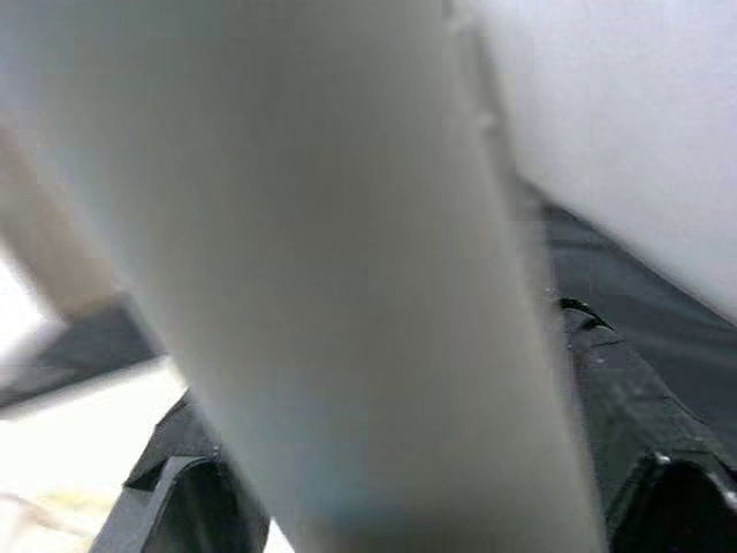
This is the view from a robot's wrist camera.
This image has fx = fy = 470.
<question>Which is nearer to us in this shot, point (407, 101) or point (164, 418)?</question>
<answer>Point (407, 101), by the look of it.</answer>
<question>I'd like the distance from the camera to point (115, 75). A rough figure will do.</question>
<answer>It's about 2 in away.</answer>
<question>If I drew a straight line from point (407, 101) to point (115, 75), how long would it be? A rough figure will do.</question>
<answer>Somewhere around 1 in.</answer>
<question>From the camera, how far is point (403, 236)? A rough figure will do.</question>
<answer>Around 2 in.</answer>
